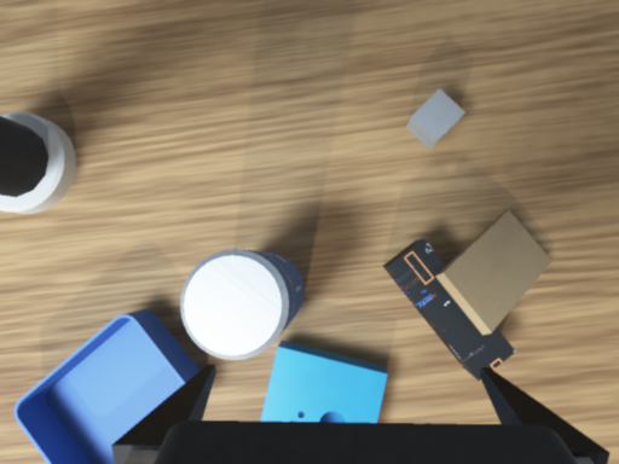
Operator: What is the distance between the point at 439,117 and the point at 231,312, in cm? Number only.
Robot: 22.5
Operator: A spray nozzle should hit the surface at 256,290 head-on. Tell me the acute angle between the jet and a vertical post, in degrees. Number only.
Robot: 0
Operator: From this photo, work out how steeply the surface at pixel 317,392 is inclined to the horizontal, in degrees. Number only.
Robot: 0
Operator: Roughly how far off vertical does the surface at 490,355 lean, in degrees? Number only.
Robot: 90
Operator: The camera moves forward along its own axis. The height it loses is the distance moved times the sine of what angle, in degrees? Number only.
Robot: 85
